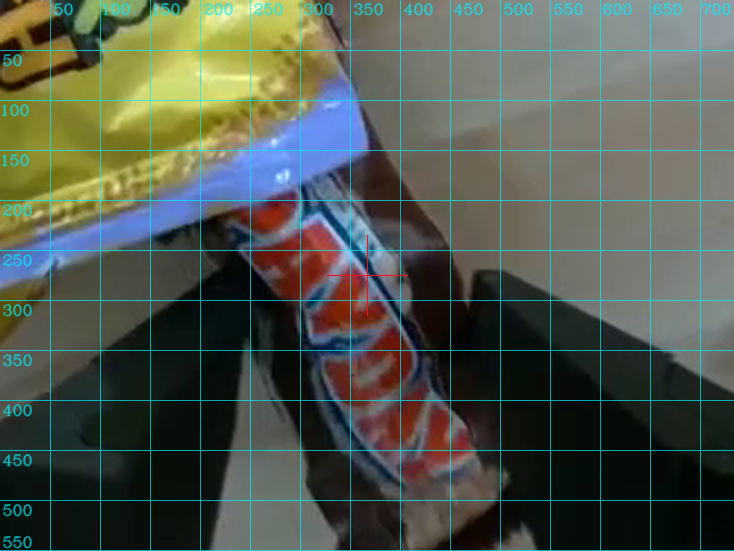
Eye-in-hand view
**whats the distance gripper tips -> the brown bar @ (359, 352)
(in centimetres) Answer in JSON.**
{"result_cm": 1.6}

